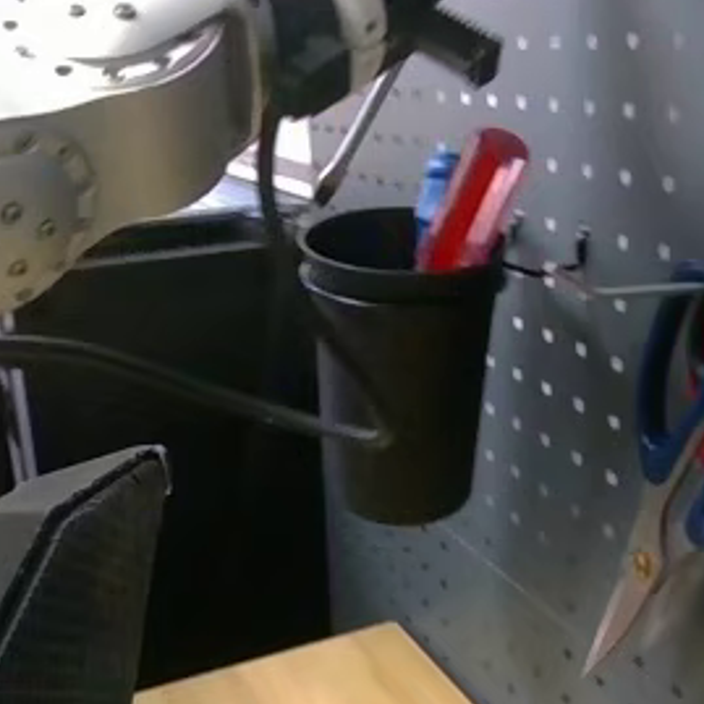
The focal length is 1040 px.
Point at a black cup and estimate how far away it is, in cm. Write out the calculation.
Position in the image: (393, 488)
Opposite edges: (393, 208), (435, 519)
Span in pixels = sqrt((435 - 393)^2 + (519 - 208)^2) = 314 px
Real span ≈ 13.0 cm
Depth = focal length * real span / span in pixels = 1040 * 13.0 / 314 = 43.1 cm
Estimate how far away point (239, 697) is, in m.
0.542
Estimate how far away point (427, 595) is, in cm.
60.3
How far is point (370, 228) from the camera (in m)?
0.415
